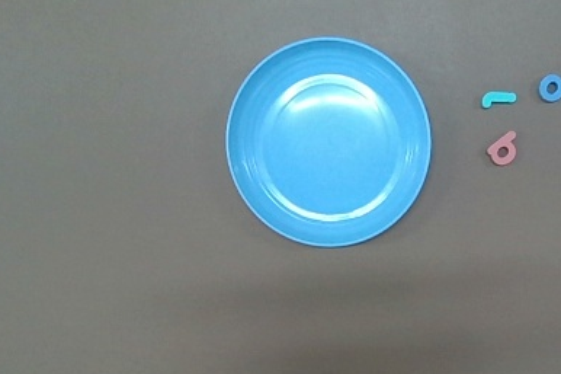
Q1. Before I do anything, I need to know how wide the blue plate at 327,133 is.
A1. 197 mm

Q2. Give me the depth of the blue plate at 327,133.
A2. 558 mm

